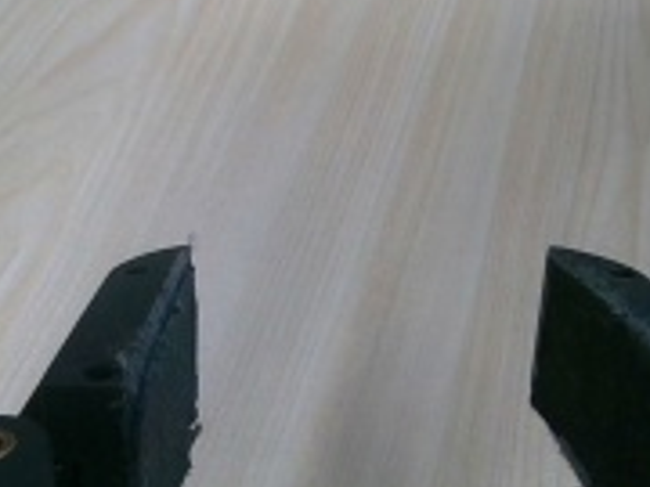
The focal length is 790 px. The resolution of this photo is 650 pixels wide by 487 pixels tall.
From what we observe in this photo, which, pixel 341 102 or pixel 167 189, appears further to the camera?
pixel 341 102

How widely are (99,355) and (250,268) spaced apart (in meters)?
0.135

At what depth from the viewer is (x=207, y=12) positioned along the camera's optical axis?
282mm

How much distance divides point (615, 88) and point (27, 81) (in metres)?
0.194

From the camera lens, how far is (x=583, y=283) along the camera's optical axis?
0.093 metres

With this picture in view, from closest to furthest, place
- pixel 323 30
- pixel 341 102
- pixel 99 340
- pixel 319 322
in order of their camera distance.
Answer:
pixel 99 340 < pixel 319 322 < pixel 341 102 < pixel 323 30

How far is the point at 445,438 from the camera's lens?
0.183 meters

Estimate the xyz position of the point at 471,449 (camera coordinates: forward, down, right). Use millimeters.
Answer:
(181, 48, 34)

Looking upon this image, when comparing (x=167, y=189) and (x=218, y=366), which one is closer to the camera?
(x=218, y=366)

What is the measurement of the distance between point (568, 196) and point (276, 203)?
0.277ft

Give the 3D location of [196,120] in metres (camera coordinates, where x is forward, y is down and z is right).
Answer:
(0.248, -0.039, -0.041)

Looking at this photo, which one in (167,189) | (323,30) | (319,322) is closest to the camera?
(319,322)

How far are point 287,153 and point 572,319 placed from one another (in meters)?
0.154

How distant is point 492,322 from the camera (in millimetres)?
202

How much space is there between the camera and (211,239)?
0.219m

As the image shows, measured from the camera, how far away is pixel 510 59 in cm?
26.6

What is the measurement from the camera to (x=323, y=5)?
28.4 cm

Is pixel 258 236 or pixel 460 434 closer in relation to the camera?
pixel 460 434

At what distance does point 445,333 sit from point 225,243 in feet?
0.214

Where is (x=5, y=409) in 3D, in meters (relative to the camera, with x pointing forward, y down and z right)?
(0.186, 0.040, -0.077)

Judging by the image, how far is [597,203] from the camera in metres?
0.227

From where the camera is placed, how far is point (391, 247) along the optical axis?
0.712ft

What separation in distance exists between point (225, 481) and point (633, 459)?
0.371 ft
